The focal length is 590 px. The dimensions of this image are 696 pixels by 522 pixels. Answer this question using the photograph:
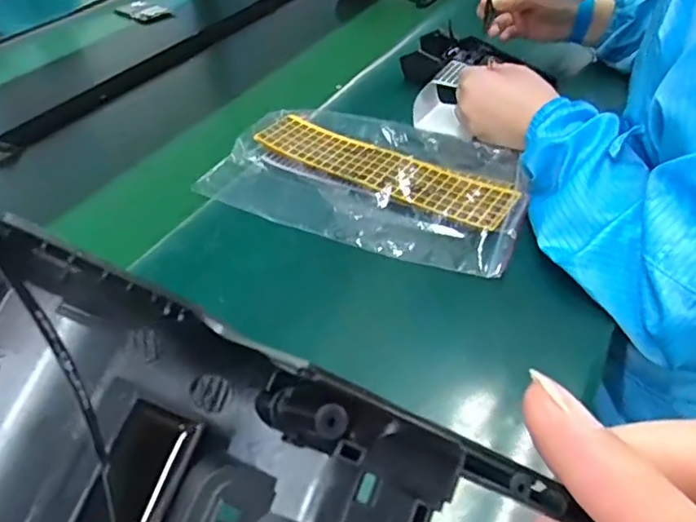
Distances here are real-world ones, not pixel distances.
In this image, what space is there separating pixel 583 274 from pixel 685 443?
13.56 inches

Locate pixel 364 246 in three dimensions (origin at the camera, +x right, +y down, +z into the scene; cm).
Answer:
(1.4, -1.2, 50.2)

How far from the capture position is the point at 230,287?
473 mm

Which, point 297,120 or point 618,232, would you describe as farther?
point 297,120

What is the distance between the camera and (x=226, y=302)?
1.514 feet

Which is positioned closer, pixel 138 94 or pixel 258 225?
pixel 258 225

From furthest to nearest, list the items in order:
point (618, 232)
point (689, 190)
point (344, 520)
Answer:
point (618, 232) → point (689, 190) → point (344, 520)

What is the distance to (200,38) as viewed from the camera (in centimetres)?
96.3

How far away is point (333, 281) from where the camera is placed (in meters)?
0.477

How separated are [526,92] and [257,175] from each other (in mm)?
265

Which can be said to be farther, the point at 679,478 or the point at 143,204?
the point at 143,204

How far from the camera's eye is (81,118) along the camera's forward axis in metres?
0.748

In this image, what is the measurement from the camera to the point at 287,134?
607 millimetres

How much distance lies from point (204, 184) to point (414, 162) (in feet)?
0.659

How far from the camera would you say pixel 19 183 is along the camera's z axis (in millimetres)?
695

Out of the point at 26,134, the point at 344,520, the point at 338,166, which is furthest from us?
the point at 26,134

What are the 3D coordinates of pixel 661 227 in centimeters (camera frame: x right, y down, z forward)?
(21.0, -2.2, 39.5)

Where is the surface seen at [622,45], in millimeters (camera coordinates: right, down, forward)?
(333, -262, 717)

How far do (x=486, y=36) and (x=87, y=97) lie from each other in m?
0.509

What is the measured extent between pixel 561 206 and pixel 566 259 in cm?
4.7

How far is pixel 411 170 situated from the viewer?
552 millimetres

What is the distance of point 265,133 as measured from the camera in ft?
1.990

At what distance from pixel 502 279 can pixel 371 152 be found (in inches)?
7.81
